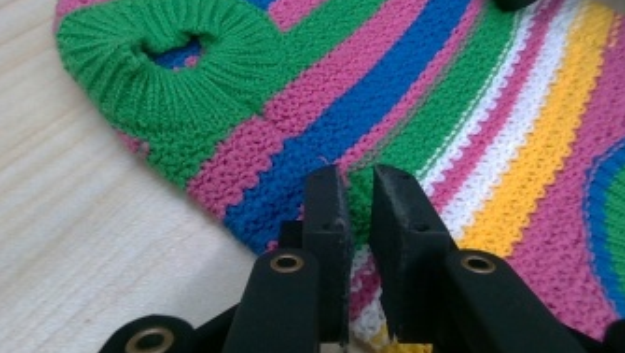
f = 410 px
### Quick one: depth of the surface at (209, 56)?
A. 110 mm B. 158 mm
A

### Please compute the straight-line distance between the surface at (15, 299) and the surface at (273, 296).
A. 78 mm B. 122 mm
A

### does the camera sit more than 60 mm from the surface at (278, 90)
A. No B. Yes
B

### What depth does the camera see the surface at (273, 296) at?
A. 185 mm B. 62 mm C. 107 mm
B

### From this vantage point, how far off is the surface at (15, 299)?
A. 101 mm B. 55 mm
A

